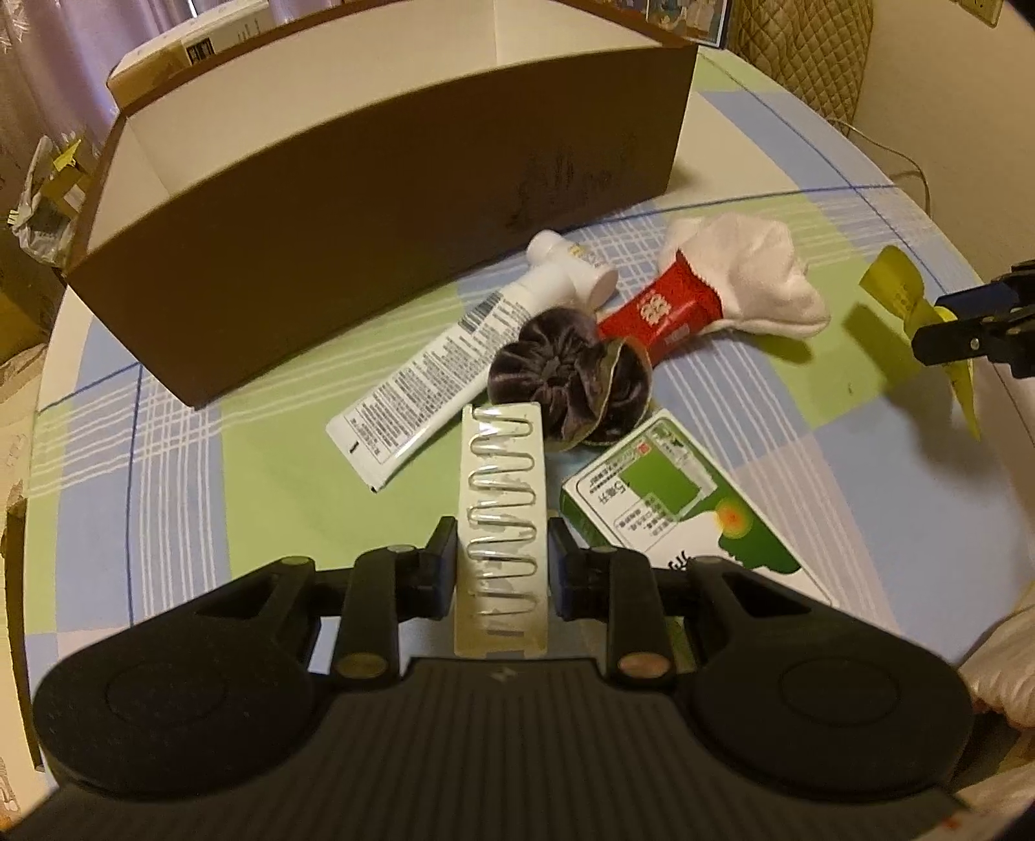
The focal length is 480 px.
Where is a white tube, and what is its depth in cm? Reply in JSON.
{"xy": [386, 424], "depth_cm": 22.3}
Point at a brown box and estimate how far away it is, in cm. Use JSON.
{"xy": [361, 152], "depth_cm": 17.6}
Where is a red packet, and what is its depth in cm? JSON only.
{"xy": [677, 305], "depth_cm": 21.5}
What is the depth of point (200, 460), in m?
0.223
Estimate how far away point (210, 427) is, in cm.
23.2
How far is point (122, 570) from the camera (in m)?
0.191
